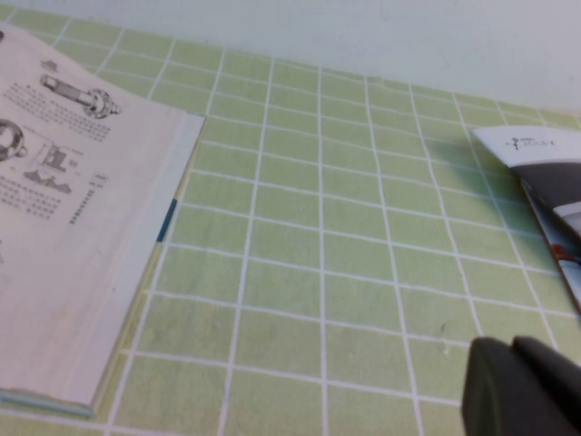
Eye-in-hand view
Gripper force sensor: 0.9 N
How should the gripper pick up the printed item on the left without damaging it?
Gently, without creasing the pages

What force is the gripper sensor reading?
The gripper force sensor reads 0.9 N.

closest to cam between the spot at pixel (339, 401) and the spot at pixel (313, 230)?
The spot at pixel (339, 401).

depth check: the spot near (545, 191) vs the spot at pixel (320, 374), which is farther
The spot near (545, 191).

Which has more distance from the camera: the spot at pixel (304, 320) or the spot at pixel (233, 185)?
The spot at pixel (233, 185).

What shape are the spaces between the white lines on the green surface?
They are four-sided, like squares or rectangles.

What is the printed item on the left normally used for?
Reading

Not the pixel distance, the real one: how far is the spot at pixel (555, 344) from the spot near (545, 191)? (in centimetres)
~15.1 centimetres.

